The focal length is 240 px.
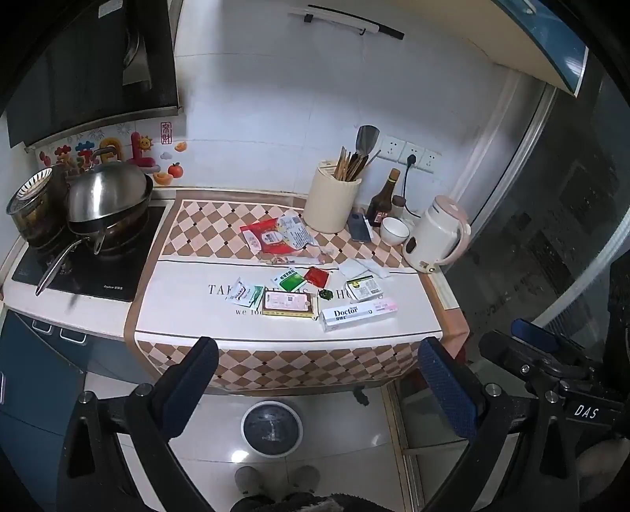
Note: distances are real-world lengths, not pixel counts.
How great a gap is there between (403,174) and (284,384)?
843 mm

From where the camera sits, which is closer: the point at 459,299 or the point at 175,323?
the point at 175,323

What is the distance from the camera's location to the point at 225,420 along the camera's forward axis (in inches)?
36.02

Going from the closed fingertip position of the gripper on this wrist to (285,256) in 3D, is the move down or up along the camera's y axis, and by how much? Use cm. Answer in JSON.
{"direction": "up", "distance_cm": 6.6}

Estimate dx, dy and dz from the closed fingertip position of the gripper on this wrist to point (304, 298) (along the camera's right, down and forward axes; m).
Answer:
(-0.030, 0.041, 0.466)

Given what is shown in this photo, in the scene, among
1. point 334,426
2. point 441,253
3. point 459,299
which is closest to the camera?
point 441,253

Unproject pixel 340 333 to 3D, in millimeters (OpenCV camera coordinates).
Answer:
(55, 154, 553)

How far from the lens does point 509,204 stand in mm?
609

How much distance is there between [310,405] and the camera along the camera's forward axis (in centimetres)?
107.5

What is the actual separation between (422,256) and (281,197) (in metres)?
0.530

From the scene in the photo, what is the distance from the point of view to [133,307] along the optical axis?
438 millimetres

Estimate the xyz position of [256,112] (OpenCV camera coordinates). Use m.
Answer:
(-0.182, -0.466, 0.595)

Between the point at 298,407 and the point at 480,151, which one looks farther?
the point at 298,407

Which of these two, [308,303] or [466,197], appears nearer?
[308,303]

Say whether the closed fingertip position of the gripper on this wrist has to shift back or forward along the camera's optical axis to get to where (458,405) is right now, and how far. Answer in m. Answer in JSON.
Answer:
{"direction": "back", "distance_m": 0.057}

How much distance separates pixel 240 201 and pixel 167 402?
812 mm

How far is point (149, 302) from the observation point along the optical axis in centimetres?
46.1

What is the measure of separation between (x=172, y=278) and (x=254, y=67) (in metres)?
0.617

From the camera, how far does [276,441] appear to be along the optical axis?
82.6cm

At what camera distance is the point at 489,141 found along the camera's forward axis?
1.879 ft

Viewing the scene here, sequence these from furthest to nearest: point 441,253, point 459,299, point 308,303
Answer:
point 459,299 → point 441,253 → point 308,303

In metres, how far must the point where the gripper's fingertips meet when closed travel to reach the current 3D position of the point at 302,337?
0.411

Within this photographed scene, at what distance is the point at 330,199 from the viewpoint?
2.320ft

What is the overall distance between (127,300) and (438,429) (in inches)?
51.32

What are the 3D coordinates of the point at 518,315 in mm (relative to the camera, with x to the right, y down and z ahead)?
(683, 159, 594)

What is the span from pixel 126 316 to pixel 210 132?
1.880 feet

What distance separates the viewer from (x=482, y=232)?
738mm
